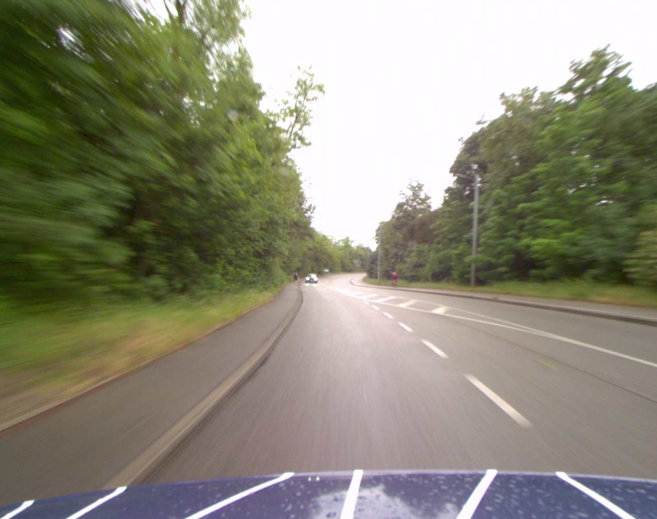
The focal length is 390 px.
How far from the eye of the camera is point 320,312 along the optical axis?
1553 centimetres

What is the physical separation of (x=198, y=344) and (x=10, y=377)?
3.05 meters

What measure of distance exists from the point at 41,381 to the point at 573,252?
2033 centimetres

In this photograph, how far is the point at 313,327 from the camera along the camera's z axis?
11677 mm

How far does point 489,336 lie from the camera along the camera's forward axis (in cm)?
900

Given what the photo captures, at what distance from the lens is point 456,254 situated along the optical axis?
31.8 metres

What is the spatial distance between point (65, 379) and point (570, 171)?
24687 mm

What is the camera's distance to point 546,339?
8239 millimetres

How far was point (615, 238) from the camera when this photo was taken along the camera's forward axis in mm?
17415

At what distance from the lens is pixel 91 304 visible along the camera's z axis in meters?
7.78

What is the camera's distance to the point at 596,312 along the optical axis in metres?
11.9

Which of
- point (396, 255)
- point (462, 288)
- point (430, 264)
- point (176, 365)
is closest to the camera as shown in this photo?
point (176, 365)

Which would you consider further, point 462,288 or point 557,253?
point 462,288

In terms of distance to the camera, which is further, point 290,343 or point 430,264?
point 430,264

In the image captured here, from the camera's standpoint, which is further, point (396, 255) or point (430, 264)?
point (396, 255)

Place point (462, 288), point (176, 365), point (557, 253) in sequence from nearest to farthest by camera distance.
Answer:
point (176, 365)
point (557, 253)
point (462, 288)

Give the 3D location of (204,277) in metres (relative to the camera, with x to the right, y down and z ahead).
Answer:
(-4.24, 0.65, 14.19)

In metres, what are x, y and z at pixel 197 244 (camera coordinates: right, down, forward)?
(-3.80, -0.43, 12.10)

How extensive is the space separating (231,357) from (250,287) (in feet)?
47.2

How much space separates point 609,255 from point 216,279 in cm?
1640

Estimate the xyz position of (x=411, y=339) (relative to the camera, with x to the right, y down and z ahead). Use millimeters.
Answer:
(1988, 1875, 9030)

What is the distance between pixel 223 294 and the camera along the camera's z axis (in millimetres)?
14757

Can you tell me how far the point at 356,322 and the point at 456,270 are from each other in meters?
22.4
